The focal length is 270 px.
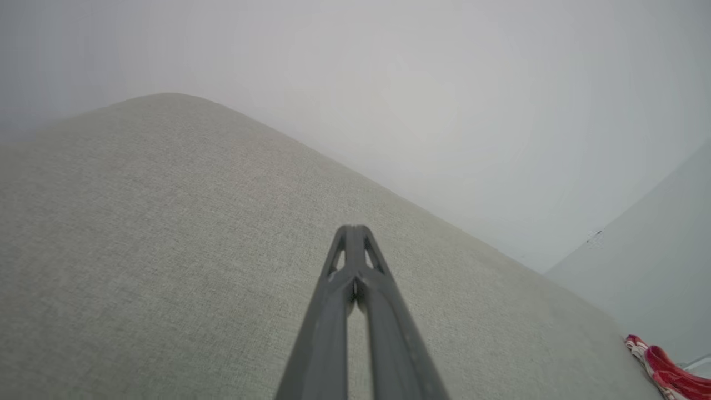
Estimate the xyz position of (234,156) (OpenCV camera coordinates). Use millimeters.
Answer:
(-146, -41, 337)

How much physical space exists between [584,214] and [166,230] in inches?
35.39

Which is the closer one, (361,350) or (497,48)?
(361,350)

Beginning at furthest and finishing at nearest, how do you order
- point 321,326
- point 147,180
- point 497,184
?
1. point 497,184
2. point 147,180
3. point 321,326

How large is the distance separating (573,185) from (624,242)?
31.9cm

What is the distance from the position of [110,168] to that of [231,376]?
21.2 cm

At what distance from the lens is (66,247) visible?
6.70 inches

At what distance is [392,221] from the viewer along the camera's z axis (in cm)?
37.7

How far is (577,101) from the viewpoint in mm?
547

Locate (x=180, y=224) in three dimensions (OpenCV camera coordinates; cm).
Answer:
(-14.2, 2.9, 22.2)

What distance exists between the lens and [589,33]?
47.7cm

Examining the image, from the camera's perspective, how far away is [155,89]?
566 mm

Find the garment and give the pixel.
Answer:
(664, 369)

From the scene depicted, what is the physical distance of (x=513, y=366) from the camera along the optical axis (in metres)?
0.265

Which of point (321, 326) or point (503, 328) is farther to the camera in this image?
point (503, 328)

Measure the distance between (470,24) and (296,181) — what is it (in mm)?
437

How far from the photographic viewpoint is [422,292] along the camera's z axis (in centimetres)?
28.7

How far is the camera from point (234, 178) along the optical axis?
30.0 centimetres
